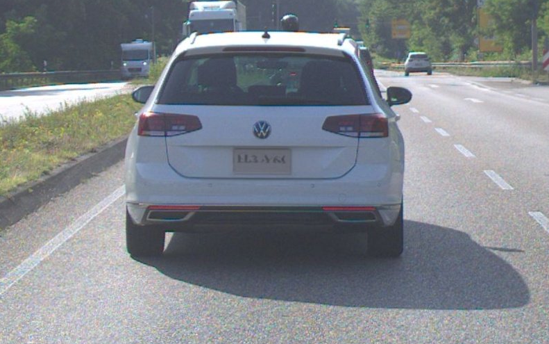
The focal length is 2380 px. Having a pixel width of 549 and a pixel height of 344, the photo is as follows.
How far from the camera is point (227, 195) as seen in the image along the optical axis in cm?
1380

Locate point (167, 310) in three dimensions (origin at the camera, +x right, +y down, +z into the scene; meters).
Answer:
(-0.57, 0.74, 12.79)

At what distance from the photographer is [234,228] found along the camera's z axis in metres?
13.9

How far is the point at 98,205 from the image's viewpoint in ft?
65.0

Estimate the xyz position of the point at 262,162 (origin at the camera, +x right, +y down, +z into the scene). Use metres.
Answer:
(-0.07, -0.06, 13.93)

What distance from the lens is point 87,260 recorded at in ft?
50.0

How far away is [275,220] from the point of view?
13859mm

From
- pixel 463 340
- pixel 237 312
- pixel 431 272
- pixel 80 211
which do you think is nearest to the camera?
pixel 463 340

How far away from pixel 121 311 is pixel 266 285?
1306mm

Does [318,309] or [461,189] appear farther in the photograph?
[461,189]

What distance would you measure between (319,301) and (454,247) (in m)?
3.13

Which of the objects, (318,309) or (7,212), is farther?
(7,212)

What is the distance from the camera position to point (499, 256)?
15.7 meters

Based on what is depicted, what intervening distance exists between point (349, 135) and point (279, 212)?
1.97ft

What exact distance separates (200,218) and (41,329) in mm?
2025

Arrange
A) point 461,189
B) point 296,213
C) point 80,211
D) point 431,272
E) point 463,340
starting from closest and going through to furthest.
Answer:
point 463,340, point 296,213, point 431,272, point 80,211, point 461,189

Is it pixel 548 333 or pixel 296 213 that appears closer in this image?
pixel 548 333

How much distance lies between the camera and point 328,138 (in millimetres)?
13828

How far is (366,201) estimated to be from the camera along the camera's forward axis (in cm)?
1381

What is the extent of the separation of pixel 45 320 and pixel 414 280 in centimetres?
271

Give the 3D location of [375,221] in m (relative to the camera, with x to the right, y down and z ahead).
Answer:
(0.59, 0.29, 13.87)

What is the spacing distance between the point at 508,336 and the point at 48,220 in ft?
22.9

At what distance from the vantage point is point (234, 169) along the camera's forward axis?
13.8 m
